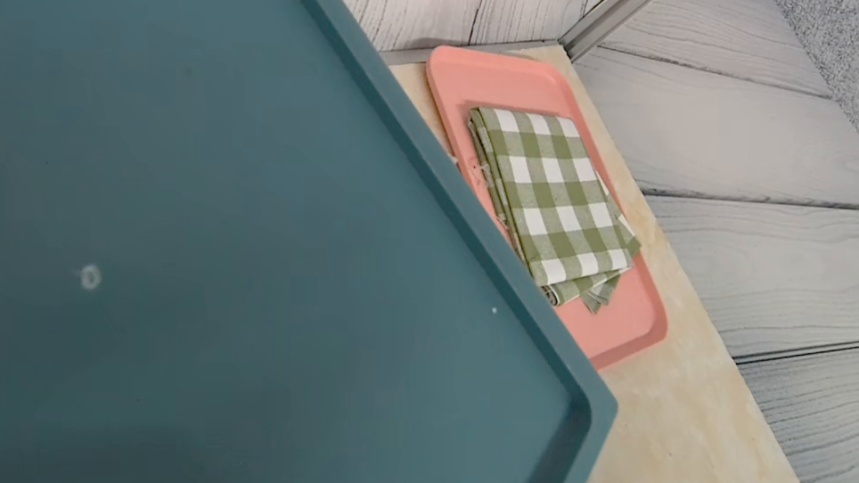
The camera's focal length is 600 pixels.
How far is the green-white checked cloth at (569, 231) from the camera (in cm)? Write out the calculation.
Real size ≈ 19.2 cm
Edges: (503, 108), (607, 301)
Size in pixels = √((607 − 503)² + (301 − 108)²) = 219 px
Distance = focal length × real size ÷ size in pixels = 600 × 19.2 ÷ 219 = 52.6 cm
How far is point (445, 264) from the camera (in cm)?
15.9
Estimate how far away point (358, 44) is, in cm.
17.5
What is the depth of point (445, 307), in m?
0.15
